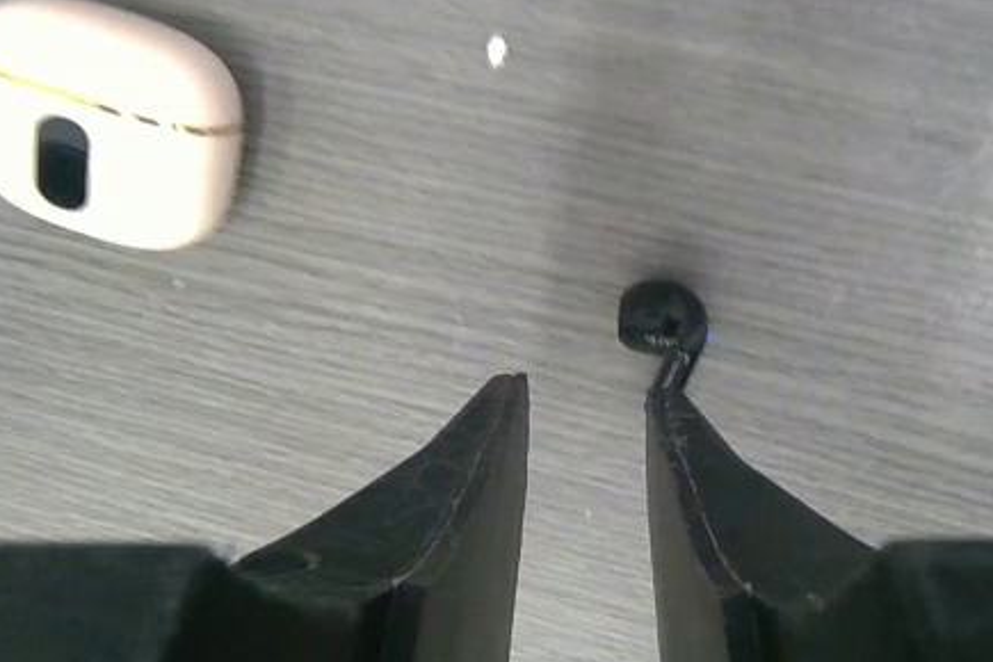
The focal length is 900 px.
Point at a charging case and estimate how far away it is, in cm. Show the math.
Pixel: (101, 117)
Opposite edges: (68, 228), (130, 13)
Size in pixels = √((130 - 68)² + (228 - 13)²) = 224 px
Real size ≈ 4.3 cm
Depth = focal length · real size / size in pixels = 900 · 4.3 / 224 = 17.3 cm
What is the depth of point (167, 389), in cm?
21.1
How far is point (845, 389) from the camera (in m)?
0.183
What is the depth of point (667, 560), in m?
0.104
